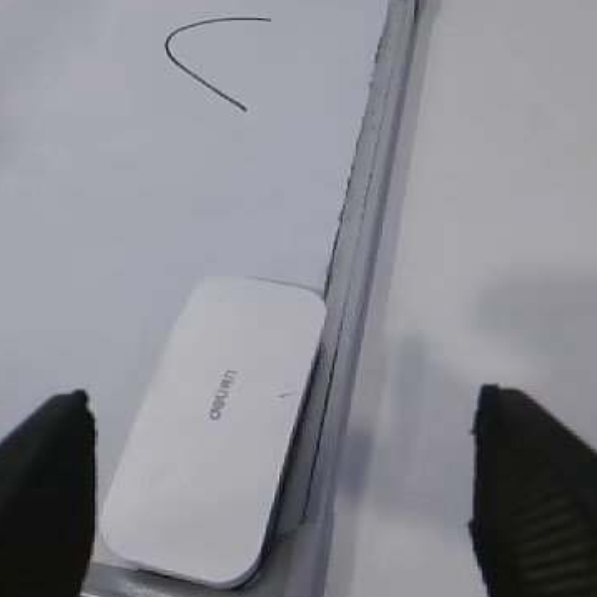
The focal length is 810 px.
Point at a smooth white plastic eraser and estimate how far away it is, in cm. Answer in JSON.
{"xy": [190, 503], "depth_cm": 30.6}
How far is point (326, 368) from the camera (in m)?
0.37
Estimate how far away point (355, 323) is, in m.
0.39
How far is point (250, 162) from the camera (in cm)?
45.2
